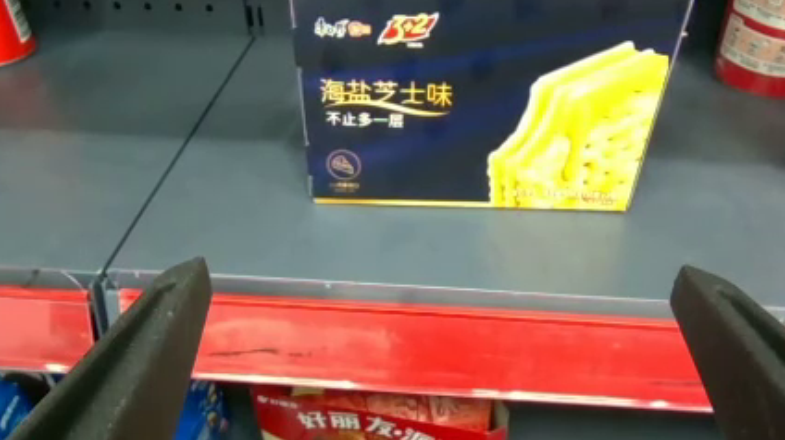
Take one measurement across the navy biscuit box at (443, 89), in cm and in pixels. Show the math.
Real size ≈ 16.8 cm
Endpoints: (300, 89), (665, 89)
Size in pixels = 665 - 300 = 365 px
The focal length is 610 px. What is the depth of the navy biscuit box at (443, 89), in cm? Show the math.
Depth = focal length * real size / size in pixels = 610 * 16.8 / 365 = 28.1 cm
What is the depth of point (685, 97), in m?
0.418
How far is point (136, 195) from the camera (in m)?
0.318
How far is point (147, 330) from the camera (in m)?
0.098
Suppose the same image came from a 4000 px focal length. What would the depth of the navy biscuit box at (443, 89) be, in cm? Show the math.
Depth = focal length * real size / size in pixels = 4000 * 16.8 / 365 = 184.1 cm
